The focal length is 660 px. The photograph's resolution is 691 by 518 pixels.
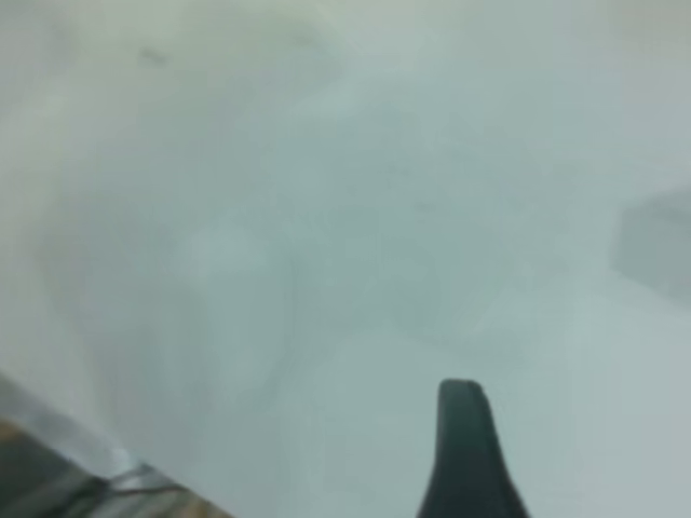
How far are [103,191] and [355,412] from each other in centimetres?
16.6

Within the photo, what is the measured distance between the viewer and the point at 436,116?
0.709 feet

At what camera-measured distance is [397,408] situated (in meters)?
0.27

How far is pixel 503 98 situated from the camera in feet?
0.66

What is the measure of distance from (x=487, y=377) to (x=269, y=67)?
140 mm

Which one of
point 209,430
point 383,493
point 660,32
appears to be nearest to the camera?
point 660,32

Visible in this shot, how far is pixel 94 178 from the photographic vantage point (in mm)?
329

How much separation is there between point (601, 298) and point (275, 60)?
142 millimetres

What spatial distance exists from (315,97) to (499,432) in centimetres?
14.0

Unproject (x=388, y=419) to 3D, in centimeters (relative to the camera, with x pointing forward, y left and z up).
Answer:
(26.9, -2.0, -6.3)

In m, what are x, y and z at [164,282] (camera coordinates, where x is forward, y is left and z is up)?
(0.322, 0.086, -0.009)

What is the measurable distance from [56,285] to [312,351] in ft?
0.59

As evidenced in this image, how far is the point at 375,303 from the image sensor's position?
254mm

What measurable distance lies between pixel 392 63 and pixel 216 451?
0.723 feet

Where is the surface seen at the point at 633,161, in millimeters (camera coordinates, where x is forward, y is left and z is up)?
(187, -83, 29)

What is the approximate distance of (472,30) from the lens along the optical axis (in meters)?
0.20

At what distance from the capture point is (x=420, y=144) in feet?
0.73

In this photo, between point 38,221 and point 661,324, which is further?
point 38,221

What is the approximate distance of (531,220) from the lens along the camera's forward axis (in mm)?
209

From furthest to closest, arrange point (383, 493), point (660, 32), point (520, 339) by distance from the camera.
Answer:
point (383, 493), point (520, 339), point (660, 32)

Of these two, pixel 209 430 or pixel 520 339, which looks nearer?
pixel 520 339

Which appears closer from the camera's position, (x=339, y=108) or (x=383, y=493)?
(x=339, y=108)

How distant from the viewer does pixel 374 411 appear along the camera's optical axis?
0.894ft
